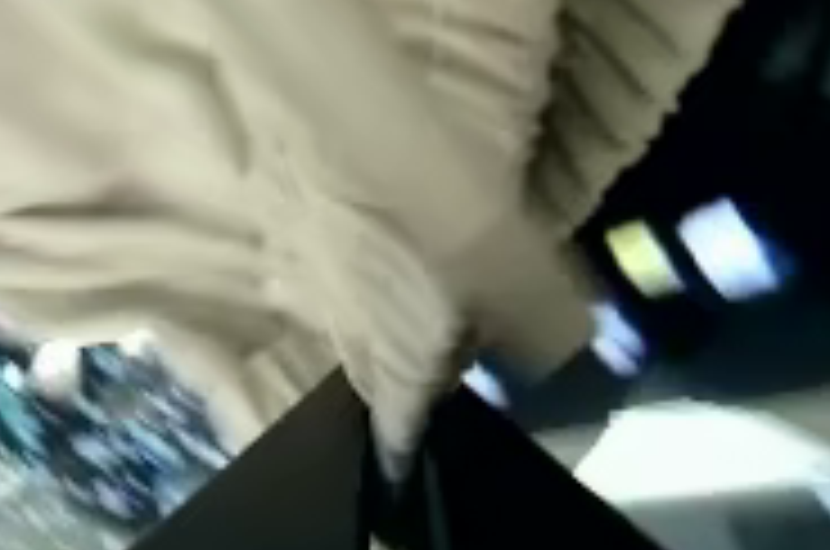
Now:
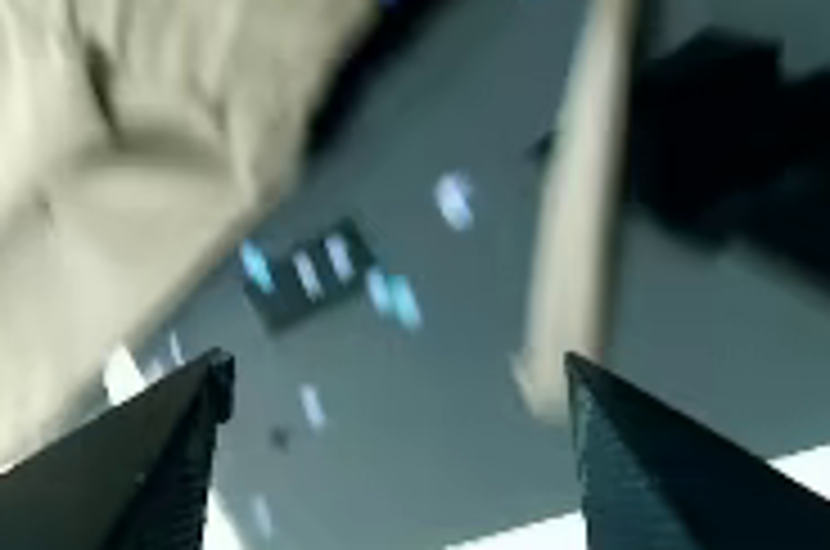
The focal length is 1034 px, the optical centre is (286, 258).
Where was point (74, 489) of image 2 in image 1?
on the gripper
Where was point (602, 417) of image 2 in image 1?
on the gripper
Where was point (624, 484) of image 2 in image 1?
on the gripper
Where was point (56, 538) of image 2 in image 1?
on the gripper
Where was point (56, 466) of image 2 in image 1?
on the gripper
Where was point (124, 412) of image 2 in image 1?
on the gripper
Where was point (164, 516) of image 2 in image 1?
on the gripper
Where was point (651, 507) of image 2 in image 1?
on the gripper
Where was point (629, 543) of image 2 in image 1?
on the gripper
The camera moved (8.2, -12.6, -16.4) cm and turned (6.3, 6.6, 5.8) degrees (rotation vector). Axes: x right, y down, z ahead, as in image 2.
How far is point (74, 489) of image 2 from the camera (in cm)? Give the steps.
Match in image 1: it moves with the camera, so can't triangulate
Depth by eye ≈ 11.6 cm
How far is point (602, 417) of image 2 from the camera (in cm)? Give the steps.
Match in image 1: it moves with the camera, so can't triangulate
Depth by eye ≈ 14.3 cm
